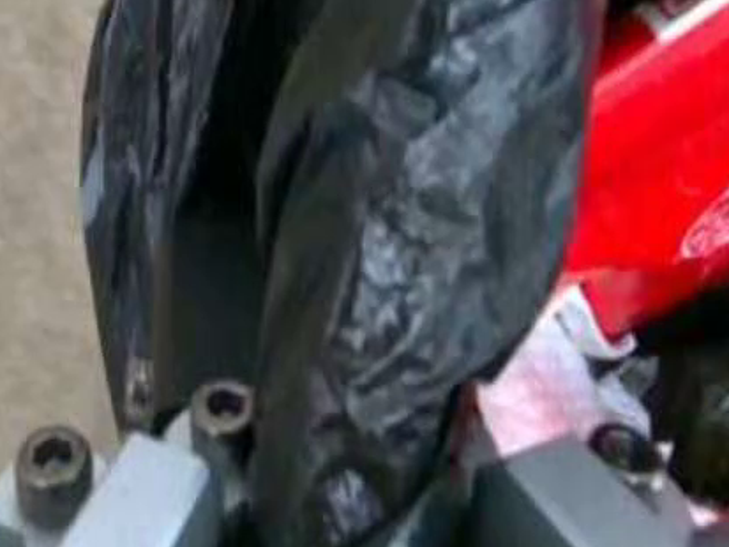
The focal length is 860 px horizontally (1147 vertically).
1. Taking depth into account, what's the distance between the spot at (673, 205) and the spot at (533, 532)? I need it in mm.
67
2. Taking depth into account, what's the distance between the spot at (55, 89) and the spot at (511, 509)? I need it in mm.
359
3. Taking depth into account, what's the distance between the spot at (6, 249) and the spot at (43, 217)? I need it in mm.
22
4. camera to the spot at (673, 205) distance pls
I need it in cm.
14.6
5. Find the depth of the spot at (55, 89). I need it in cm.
40.3
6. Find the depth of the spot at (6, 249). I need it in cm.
38.5
